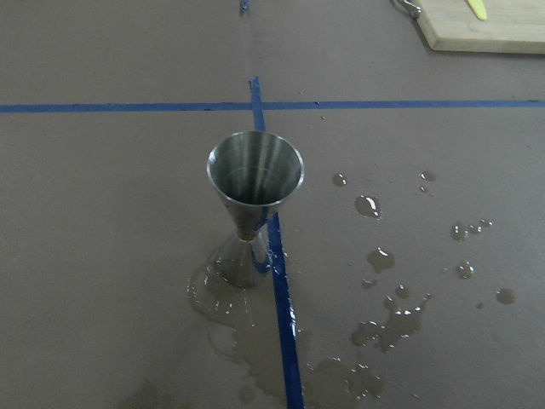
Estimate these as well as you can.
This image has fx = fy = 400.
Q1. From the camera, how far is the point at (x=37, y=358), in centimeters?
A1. 23.7

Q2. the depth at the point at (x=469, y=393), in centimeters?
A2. 24.7

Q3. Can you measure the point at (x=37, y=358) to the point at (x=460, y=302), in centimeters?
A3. 27.9

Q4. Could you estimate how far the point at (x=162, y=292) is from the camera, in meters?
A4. 0.267

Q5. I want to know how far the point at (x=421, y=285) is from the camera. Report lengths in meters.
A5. 0.286

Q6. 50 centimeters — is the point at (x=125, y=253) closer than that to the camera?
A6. yes

